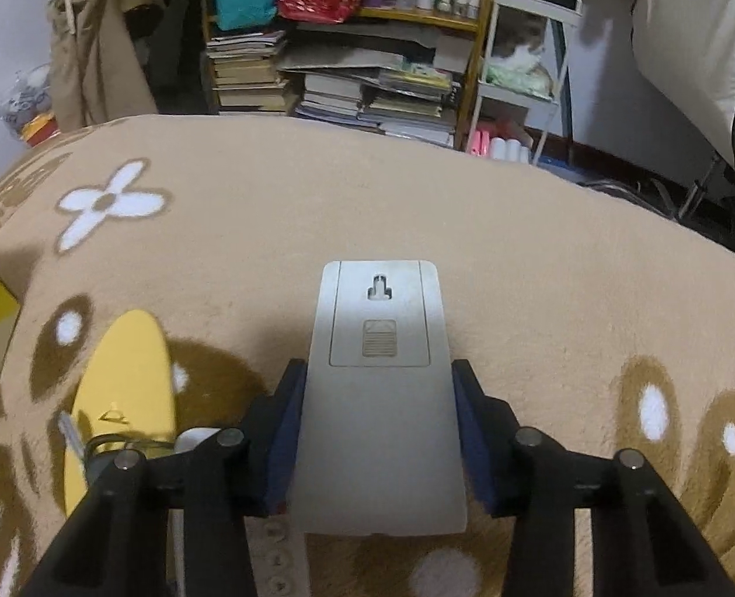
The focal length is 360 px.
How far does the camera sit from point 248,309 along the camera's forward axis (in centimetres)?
15.5

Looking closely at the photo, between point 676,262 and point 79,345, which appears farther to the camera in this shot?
point 676,262

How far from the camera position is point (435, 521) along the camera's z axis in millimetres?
83

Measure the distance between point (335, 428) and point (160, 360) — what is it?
0.085 metres

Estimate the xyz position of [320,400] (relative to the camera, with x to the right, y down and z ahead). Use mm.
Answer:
(-14, 31, 106)

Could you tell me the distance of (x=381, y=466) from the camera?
0.094 metres

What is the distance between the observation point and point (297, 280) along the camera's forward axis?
0.166 meters

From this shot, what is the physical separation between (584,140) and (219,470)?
4.218 ft

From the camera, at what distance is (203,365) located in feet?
0.451

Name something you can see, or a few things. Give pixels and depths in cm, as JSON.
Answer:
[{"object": "grey remote", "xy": [380, 397], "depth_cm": 10.7}, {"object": "rug", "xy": [555, 268], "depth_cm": 18.1}]

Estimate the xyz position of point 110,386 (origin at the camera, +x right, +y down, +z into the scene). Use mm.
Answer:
(-109, 39, 121)

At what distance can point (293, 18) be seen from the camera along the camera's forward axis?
1.846 feet

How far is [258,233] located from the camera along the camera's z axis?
0.595ft

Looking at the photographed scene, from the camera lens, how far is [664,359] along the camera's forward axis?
0.478 feet

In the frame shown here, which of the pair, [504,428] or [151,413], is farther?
[151,413]

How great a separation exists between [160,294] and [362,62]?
31.44 inches

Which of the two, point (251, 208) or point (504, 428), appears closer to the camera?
point (504, 428)

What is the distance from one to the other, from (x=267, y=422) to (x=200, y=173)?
0.191m
